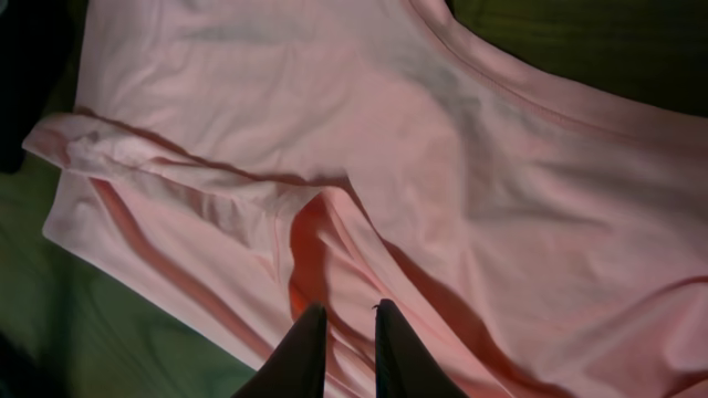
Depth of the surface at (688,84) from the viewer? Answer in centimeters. 15.5
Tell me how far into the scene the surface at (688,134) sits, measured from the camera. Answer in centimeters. 15.5
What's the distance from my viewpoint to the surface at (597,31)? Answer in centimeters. 17.1
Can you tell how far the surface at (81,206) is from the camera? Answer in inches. 15.8
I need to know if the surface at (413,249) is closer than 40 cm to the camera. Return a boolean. true
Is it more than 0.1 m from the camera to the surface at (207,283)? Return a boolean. true
